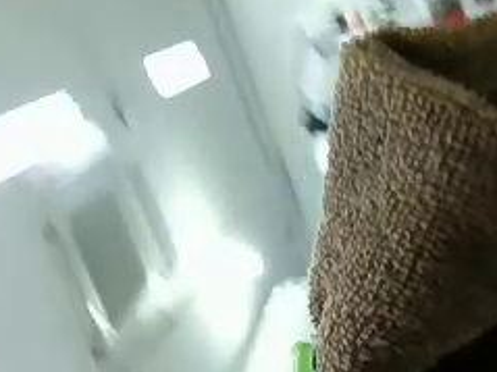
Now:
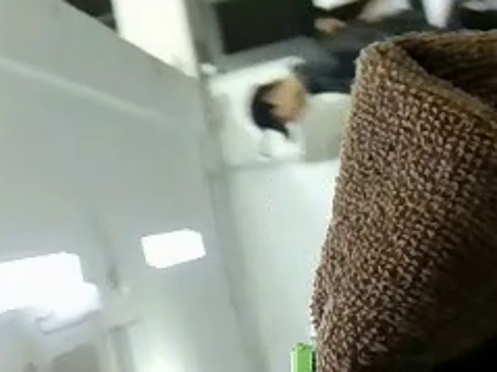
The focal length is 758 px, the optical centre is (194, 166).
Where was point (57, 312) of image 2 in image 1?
[66, 166]
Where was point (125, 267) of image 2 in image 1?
[131, 101]
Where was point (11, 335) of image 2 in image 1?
[24, 198]
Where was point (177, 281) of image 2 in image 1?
[187, 107]
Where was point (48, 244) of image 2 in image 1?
[43, 88]
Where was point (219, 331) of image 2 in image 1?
[236, 141]
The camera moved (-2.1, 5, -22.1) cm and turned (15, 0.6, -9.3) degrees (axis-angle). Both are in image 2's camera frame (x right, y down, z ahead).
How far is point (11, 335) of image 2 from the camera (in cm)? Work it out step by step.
Same point in image 1: (24, 198)
Lens distortion: too large to triangulate
Estimated depth: about 281.2 cm
